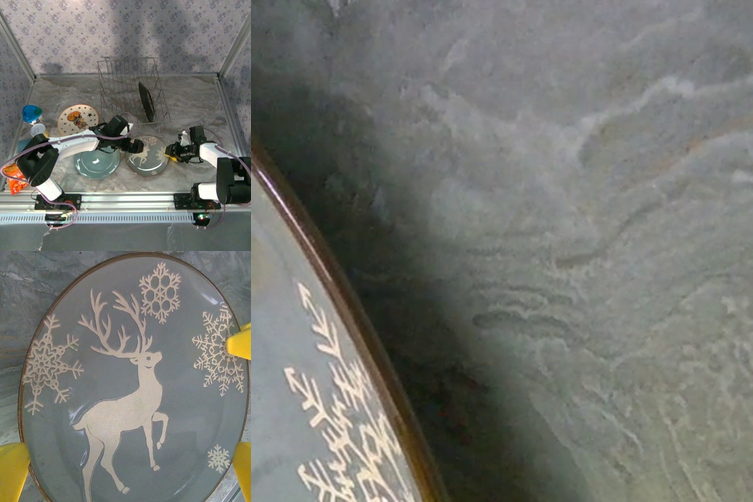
**Question:** The spot at x=665, y=369 is how far from the spot at x=620, y=76?
A) 0.034 meters
B) 0.065 meters
**Answer:** A) 0.034 meters

**Question:** Which of the spot at x=718, y=245 and the spot at x=274, y=373 is the camera farther from?
A) the spot at x=274, y=373
B) the spot at x=718, y=245
**Answer:** A) the spot at x=274, y=373

**Question:** Estimate depth: the spot at x=665, y=369.
A) 0.283 meters
B) 0.144 meters
C) 0.074 meters
D) 0.038 meters
**Answer:** C) 0.074 meters

**Question:** Determine the distance from the spot at x=274, y=373 to the spot at x=718, y=245.
A) 0.047 meters
B) 0.088 meters
**Answer:** B) 0.088 meters

